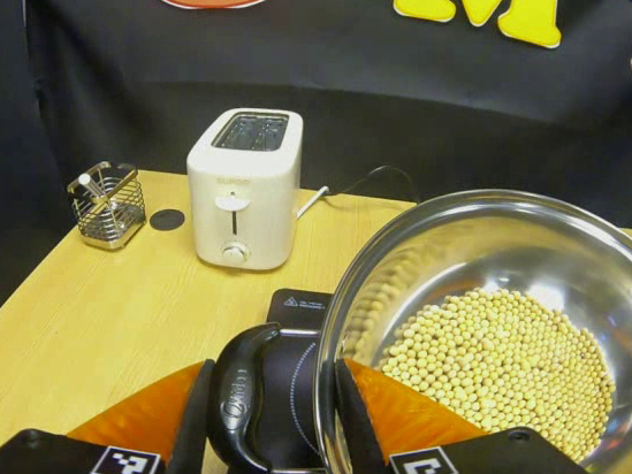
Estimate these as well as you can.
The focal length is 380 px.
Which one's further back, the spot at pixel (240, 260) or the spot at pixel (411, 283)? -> the spot at pixel (240, 260)
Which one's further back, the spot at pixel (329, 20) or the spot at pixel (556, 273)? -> the spot at pixel (329, 20)
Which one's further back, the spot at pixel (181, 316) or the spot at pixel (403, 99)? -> the spot at pixel (403, 99)
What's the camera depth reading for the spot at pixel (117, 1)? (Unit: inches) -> 18.0 in
